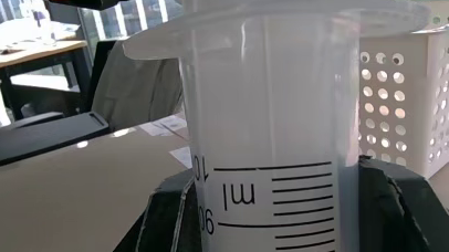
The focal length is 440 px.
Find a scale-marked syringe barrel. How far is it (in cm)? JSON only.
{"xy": [270, 81], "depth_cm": 7.7}
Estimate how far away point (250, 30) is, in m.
0.08
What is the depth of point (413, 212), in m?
0.07
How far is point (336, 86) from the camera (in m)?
0.08
